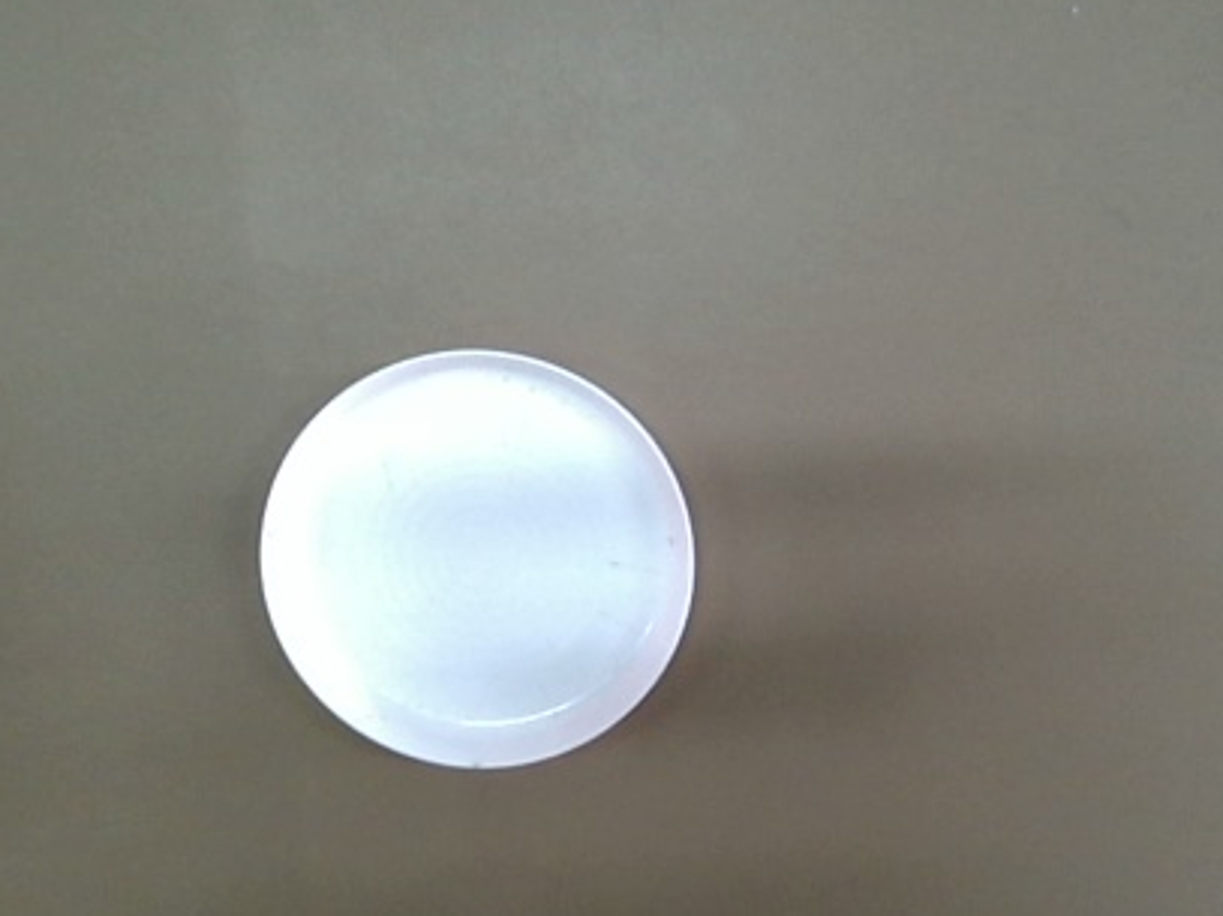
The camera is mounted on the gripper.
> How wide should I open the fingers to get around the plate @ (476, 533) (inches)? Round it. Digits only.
7
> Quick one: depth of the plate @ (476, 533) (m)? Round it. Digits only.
0.51
